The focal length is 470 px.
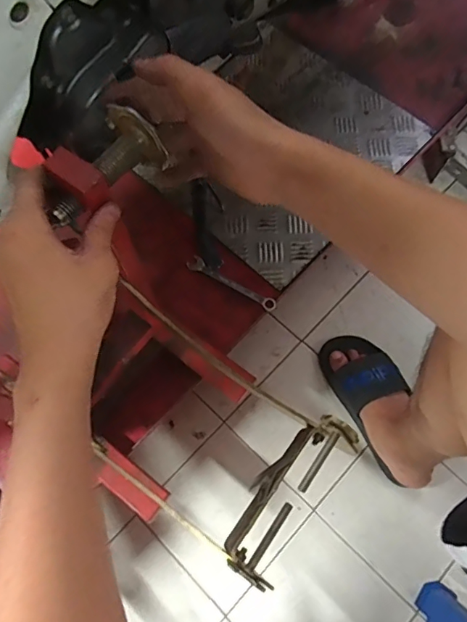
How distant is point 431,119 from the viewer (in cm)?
82.0

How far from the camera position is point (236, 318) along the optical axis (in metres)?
0.681

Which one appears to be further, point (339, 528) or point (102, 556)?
point (339, 528)

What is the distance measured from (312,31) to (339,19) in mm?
59

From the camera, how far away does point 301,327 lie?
2.833 feet

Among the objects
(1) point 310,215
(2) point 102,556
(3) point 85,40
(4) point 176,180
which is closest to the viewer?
(2) point 102,556

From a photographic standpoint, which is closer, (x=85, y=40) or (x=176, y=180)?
(x=176, y=180)

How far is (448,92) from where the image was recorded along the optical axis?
0.816 meters

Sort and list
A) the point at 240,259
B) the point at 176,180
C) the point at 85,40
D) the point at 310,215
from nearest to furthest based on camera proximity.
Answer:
1. the point at 310,215
2. the point at 176,180
3. the point at 85,40
4. the point at 240,259

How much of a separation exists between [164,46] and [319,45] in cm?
50.6

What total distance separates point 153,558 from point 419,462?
17.02 inches

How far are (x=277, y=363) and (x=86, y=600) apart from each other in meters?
0.614

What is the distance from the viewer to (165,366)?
2.084 ft

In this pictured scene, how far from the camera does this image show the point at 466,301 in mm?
281

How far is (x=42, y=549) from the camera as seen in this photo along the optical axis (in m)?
0.233

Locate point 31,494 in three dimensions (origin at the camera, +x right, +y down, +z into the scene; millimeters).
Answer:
(-103, 94, 242)

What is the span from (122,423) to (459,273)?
1.545 ft

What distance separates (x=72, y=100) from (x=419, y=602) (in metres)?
0.783

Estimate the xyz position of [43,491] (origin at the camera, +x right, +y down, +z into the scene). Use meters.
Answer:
(-0.097, 0.092, 0.243)

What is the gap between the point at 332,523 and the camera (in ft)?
2.430

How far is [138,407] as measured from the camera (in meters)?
0.622

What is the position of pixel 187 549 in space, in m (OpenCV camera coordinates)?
(-0.072, 0.373, 0.742)

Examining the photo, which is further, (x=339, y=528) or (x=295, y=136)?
(x=339, y=528)
